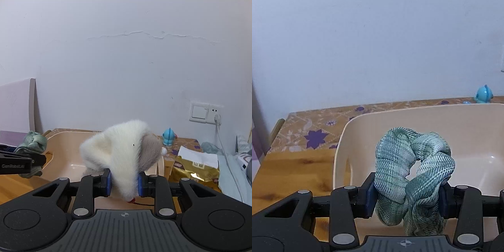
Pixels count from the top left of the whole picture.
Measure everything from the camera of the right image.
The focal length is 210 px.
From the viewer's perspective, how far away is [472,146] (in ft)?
1.228

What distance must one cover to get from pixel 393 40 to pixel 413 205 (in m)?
0.508

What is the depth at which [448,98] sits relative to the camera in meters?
0.632

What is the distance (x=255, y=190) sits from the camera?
36.4cm

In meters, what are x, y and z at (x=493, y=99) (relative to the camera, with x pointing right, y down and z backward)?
(0.370, -0.086, -0.604)

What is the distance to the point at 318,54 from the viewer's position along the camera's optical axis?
54.9 cm

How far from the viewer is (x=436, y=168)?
11.6 cm

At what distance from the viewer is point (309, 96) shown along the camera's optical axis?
0.611 meters

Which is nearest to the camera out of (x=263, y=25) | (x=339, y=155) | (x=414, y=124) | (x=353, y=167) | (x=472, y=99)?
(x=339, y=155)

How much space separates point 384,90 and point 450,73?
203 millimetres

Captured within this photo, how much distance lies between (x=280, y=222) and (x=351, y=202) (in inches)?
1.62

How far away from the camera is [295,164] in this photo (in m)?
0.426

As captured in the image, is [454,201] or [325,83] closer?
[454,201]

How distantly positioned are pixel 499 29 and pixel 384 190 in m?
0.627

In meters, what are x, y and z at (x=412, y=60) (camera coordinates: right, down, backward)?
(0.093, -0.185, -0.569)

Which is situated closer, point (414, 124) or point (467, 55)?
point (414, 124)

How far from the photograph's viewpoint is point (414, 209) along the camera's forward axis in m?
0.111
